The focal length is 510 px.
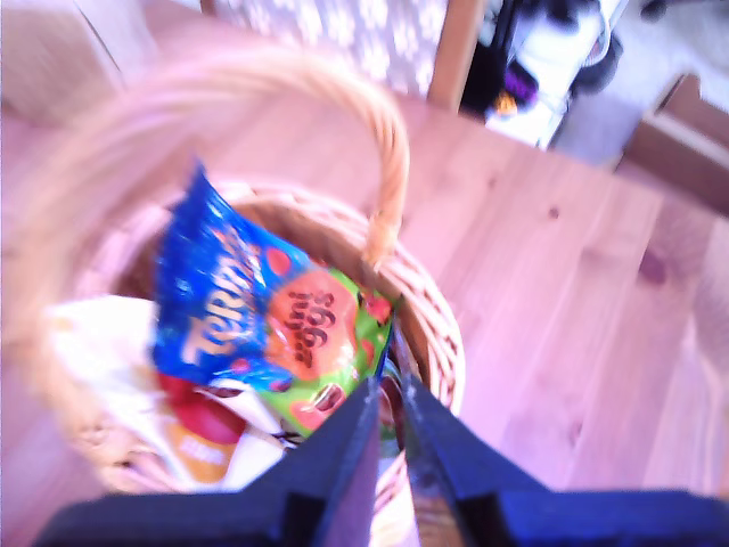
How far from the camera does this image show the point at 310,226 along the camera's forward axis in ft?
1.011

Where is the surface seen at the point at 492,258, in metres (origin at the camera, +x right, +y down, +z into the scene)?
(0.102, -0.018, 0.437)

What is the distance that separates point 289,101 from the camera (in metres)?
0.529

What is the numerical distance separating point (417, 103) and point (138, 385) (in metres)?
0.401

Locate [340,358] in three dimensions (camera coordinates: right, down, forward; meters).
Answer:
(-0.016, 0.039, 0.258)

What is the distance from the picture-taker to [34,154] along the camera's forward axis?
1.585ft

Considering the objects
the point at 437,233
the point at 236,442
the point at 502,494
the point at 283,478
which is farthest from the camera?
the point at 437,233

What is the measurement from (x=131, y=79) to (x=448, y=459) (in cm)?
50.5

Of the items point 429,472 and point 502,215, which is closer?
point 429,472

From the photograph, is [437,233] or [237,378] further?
[437,233]

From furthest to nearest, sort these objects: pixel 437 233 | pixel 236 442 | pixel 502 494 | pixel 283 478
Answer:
pixel 437 233, pixel 236 442, pixel 283 478, pixel 502 494

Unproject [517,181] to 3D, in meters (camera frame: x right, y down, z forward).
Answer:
(0.136, -0.092, 0.482)

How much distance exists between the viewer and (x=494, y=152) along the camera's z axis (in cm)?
50.2

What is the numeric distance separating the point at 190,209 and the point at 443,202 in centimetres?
26.2

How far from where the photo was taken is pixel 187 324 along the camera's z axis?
252mm

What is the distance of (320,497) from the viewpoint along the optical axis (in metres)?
0.076

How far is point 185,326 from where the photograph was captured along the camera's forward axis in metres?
0.251

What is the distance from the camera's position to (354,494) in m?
0.094

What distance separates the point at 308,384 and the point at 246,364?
33mm

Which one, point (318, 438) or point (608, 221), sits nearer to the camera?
point (318, 438)

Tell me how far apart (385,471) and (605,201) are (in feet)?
1.169

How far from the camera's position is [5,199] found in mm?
453

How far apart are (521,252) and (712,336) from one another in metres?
0.159
